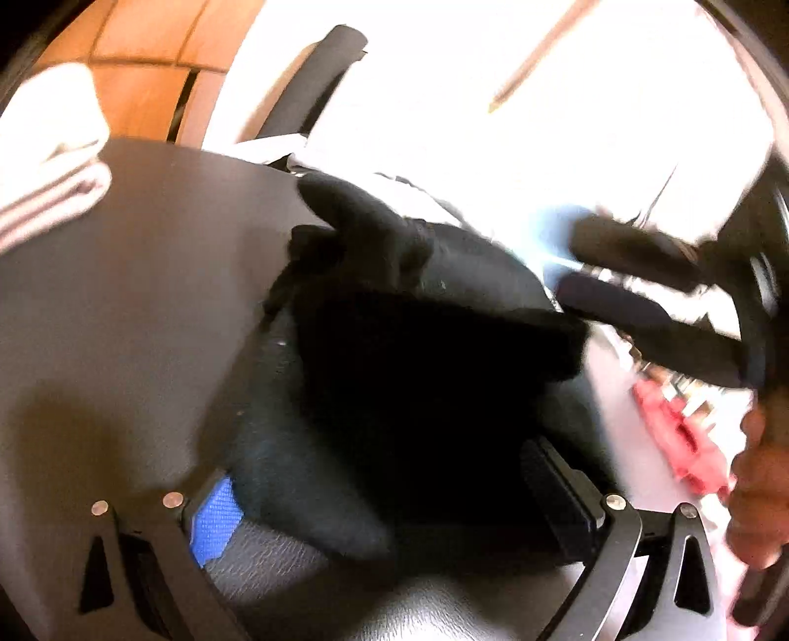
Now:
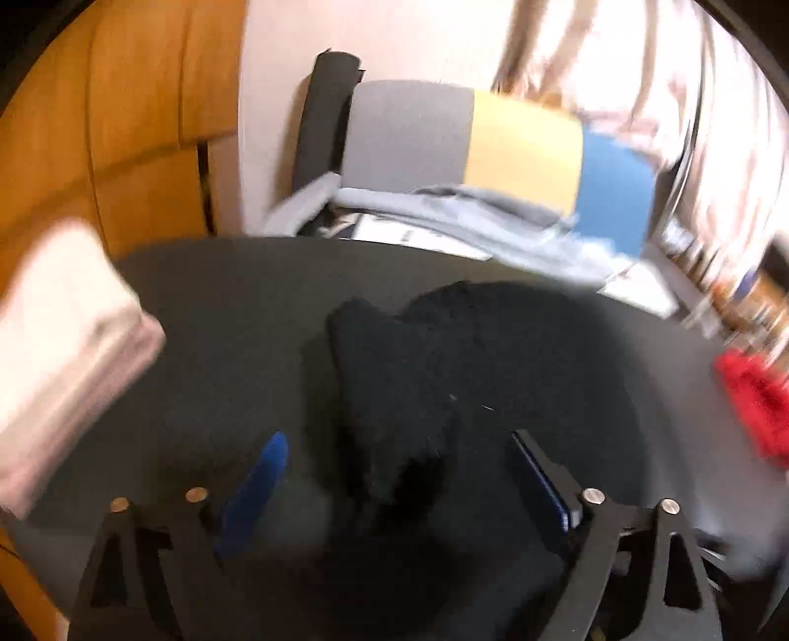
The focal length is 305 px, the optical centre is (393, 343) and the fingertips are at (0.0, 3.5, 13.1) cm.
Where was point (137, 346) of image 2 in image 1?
[78, 188]
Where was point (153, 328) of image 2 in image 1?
[101, 174]
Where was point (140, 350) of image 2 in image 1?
[79, 193]
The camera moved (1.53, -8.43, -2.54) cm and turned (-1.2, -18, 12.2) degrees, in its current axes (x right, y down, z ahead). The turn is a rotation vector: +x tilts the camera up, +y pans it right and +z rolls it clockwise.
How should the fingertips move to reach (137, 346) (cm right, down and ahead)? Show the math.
Match in image 1: (78, 188)
Lens distortion: too large to triangulate
Depth by eye ~ 21.6 cm
Right of the camera ~ -24.6 cm
Down from the camera ~ 0.2 cm
From the fingertips = (right, down, depth) - fingertips = (-24.6, 0.2, 21.6) - (0.0, 3.5, 13.1) = (-24.6, -3.3, 8.5) cm
Between the fingers? no
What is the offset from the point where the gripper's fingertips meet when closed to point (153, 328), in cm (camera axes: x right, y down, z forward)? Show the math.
Match in image 1: (101, 174)
Lens distortion: too large to triangulate
Depth by eye ~ 23.7 cm
Right of the camera ~ -24.3 cm
Down from the camera ~ -1.6 cm
From the fingertips = (right, down, depth) - fingertips = (-24.3, -1.6, 23.7) - (0.0, 3.5, 13.1) = (-24.3, -5.1, 10.6) cm
Between the fingers? no
